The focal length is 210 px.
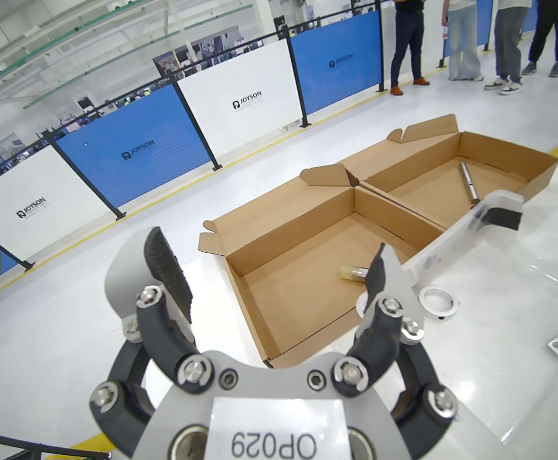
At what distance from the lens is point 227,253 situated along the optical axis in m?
0.417

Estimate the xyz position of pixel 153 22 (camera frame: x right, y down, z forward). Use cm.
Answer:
(-168.9, -303.9, 274.2)

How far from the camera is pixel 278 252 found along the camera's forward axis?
1.505ft

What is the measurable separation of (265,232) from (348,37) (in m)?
3.764

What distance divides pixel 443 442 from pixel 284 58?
11.720 feet

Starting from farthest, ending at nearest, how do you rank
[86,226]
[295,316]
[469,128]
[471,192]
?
[86,226] → [469,128] → [471,192] → [295,316]

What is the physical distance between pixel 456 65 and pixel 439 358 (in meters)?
3.410

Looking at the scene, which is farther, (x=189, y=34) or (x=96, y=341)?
(x=189, y=34)

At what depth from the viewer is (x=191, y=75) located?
93.53 inches

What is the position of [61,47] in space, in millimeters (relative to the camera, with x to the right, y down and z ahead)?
(-3020, -2683, 2597)

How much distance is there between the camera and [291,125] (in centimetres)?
332.0

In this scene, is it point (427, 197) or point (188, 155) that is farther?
point (188, 155)

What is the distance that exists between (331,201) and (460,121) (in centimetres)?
223.0

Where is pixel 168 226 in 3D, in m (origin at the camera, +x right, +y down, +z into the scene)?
(-1.086, -0.066, 2.218)

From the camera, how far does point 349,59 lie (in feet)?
9.639

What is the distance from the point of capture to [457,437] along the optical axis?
0.613ft

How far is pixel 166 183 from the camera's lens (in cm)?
299.7

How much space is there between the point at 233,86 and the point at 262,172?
1.220m

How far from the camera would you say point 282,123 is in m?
3.139

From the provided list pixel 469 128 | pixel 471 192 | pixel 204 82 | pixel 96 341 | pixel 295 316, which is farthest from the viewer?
pixel 204 82

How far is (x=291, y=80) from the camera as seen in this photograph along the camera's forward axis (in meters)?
2.870

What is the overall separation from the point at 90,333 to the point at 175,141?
231.2 centimetres

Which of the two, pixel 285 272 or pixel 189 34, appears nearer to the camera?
pixel 285 272
